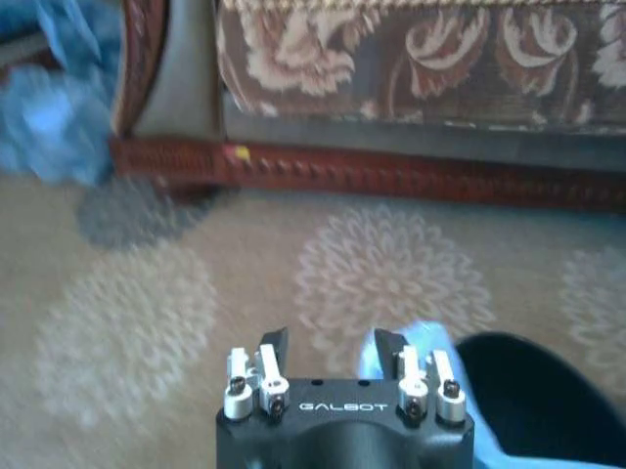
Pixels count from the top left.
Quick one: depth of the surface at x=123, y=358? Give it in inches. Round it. 23 inches.
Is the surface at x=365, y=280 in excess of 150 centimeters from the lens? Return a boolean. False
